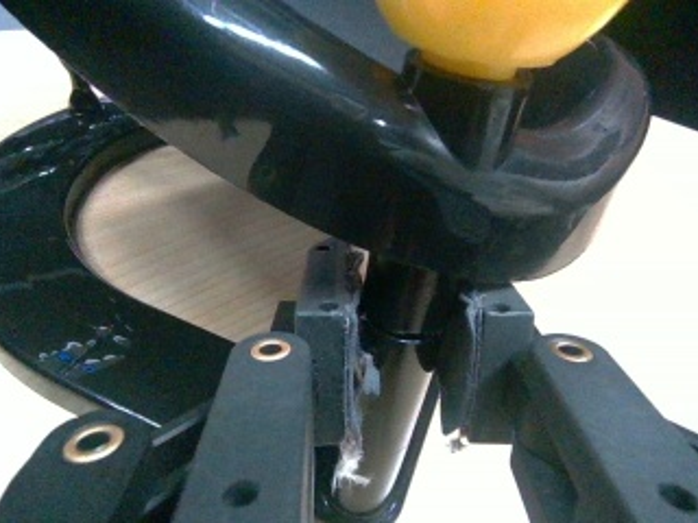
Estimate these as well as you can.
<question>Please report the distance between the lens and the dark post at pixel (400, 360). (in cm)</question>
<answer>about 9.0 cm</answer>
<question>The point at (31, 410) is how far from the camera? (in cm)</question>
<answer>about 14.2 cm</answer>
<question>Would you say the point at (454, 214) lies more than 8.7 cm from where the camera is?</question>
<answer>no</answer>
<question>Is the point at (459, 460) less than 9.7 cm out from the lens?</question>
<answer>no</answer>
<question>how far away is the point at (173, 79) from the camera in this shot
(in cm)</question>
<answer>about 8.1 cm</answer>
